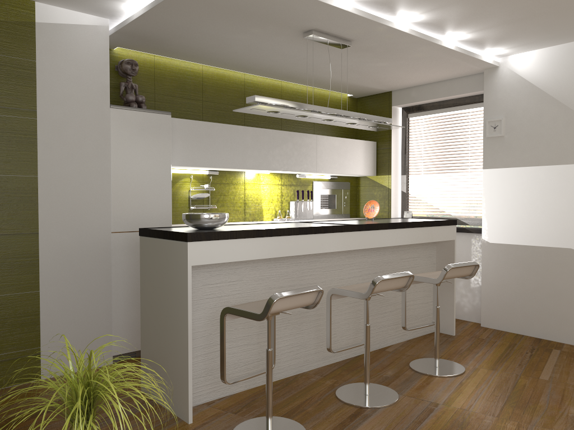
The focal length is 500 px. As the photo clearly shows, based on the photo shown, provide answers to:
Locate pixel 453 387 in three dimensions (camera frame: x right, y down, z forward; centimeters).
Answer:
(118, 122, 352)

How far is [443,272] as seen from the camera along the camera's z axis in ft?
11.9

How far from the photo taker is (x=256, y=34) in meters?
4.04

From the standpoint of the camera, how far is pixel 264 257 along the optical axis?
328 cm

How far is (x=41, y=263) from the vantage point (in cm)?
364

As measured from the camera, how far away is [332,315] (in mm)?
4015

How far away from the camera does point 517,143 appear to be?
16.0 ft

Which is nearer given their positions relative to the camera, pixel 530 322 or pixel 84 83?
pixel 84 83

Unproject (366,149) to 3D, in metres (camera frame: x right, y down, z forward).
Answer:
(1.00, -0.82, 6.20)

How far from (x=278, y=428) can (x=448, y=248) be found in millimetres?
2734

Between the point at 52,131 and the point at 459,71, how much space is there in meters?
3.94

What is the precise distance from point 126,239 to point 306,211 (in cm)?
234

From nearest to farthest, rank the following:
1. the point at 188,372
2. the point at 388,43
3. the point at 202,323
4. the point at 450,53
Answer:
the point at 188,372 → the point at 202,323 → the point at 388,43 → the point at 450,53

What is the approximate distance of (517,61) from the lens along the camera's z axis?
4.86 metres

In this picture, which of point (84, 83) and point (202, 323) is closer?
point (202, 323)

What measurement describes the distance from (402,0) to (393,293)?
246 centimetres

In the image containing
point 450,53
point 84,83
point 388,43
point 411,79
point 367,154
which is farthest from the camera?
point 367,154

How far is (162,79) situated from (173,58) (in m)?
0.22

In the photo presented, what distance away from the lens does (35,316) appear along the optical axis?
3.62 meters

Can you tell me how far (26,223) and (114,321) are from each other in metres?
1.03

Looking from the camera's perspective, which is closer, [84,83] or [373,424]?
[373,424]

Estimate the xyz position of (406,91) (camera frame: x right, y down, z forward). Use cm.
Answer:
(144, -149, 598)

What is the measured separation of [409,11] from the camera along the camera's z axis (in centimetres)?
376
